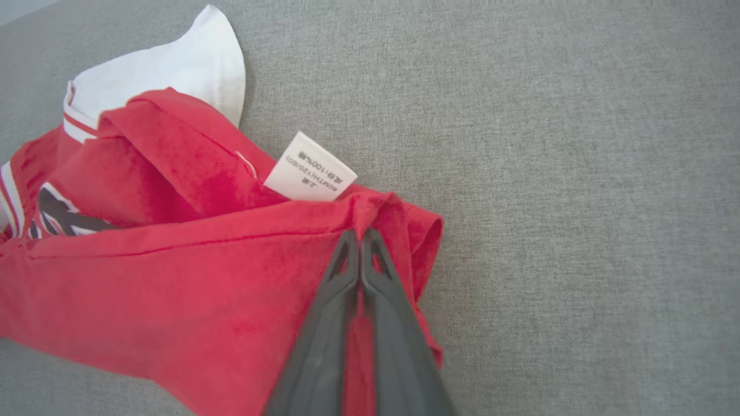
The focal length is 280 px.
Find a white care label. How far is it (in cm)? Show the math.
Location: (310, 169)
Endpoints: (281, 157), (338, 196)
Span in the image = sqrt((338 - 281)^2 + (196 - 157)^2) = 69 px
Physical span: about 2.6 cm
Depth = focal length * physical span / span in the image = 280 * 2.6 / 69 = 10.6 cm
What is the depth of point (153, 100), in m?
0.114
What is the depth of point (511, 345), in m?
0.120
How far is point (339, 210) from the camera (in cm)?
10.8
